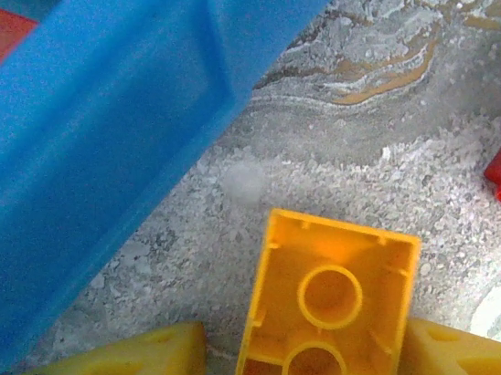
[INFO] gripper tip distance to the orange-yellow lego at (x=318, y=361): 1.2 centimeters
